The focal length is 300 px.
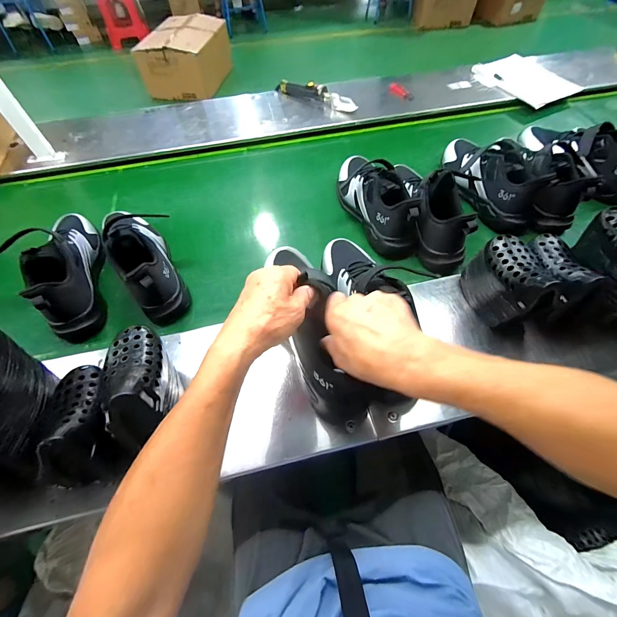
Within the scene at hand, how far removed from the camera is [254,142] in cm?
86.9

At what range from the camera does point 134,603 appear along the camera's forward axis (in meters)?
0.203

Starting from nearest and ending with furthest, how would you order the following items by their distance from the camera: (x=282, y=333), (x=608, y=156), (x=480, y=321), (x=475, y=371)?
(x=475, y=371)
(x=282, y=333)
(x=480, y=321)
(x=608, y=156)

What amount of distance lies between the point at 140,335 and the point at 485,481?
75.2 centimetres

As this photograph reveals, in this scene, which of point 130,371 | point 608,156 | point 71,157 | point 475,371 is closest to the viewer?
point 475,371

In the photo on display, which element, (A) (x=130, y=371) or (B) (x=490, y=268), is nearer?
(A) (x=130, y=371)

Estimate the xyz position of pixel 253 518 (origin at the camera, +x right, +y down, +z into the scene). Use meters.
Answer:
(-0.089, 0.337, 0.488)

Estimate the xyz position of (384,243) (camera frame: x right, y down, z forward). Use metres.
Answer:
(0.154, -0.131, 0.616)

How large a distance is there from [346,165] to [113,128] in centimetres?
68.1

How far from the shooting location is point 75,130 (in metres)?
0.865

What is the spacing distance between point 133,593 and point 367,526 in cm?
40.4

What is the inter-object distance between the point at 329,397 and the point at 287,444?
23.5cm

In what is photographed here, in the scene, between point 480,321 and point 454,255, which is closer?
point 480,321

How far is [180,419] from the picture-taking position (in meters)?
0.254

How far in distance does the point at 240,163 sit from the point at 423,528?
2.896 feet

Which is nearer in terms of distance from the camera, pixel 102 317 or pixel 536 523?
pixel 102 317

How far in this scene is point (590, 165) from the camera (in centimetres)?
67.4

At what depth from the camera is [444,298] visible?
1.767 feet

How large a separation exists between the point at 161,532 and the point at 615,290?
627 millimetres

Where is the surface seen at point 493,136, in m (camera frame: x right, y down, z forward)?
(0.507, -0.471, 0.836)

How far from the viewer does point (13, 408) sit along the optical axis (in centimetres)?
34.3

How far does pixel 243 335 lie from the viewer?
28.4cm

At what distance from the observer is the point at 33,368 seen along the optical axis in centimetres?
39.3
